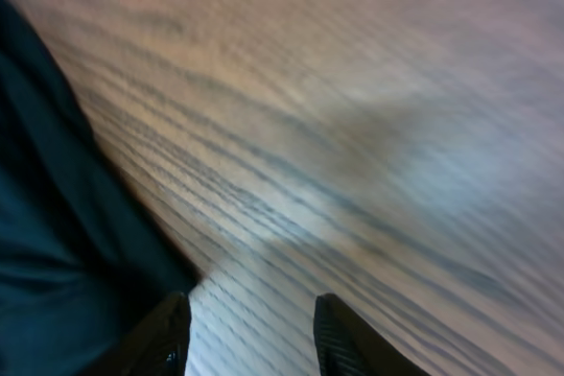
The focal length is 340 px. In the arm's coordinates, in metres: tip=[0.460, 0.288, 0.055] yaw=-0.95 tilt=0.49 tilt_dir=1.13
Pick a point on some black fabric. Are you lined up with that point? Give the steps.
Black fabric: pixel (50, 266)
Spot straight below the gripper: (284, 263)
Error right in the image ≈ -0.111 m
Error up in the image ≈ -0.006 m
Image right, in the arm's axes = (cos(yaw), sin(yaw)) = (cos(-0.95), sin(-0.95)) = (0.582, -0.813)
Image up, in the arm's axes = (-sin(yaw), cos(yaw)) = (0.813, 0.582)
Move = error right × image right + error up × image up = -0.111 × (0.582, -0.813) + (-0.006) × (0.813, 0.582) = (-0.069, 0.087) m
Goal = tip + move = (0.460, 0.288) + (-0.069, 0.087) = (0.391, 0.375) m
Distance to move = √((-0.069)² + 0.087²) = 0.111 m
Lined up (within 0.02 m)? 0.111 ≥ 0.02, so no
